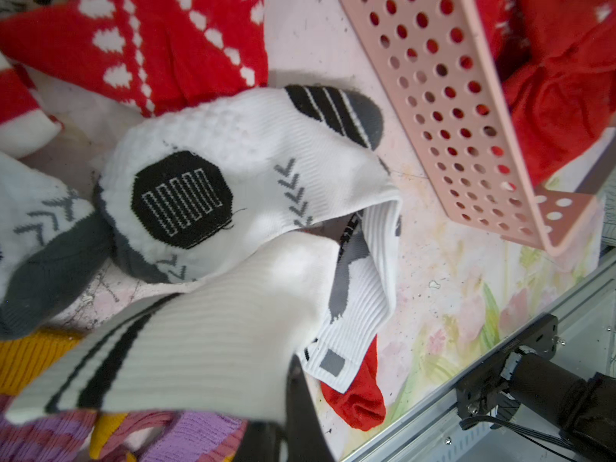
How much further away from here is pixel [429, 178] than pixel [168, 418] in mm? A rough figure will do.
Roughly 80 mm farther from the camera.
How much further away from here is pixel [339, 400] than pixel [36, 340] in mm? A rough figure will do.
Roughly 114 mm farther from the camera.
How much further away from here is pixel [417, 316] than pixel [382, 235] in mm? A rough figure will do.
Roughly 122 mm farther from the camera.
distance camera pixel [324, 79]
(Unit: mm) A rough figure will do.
It's roughly 190 mm from the lens.
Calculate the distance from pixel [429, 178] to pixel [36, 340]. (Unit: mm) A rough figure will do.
I'd say 311 mm.
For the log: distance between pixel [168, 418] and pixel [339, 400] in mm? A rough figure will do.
About 145 mm, straight-line.
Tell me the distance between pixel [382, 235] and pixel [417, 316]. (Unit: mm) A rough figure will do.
About 163 mm apart.
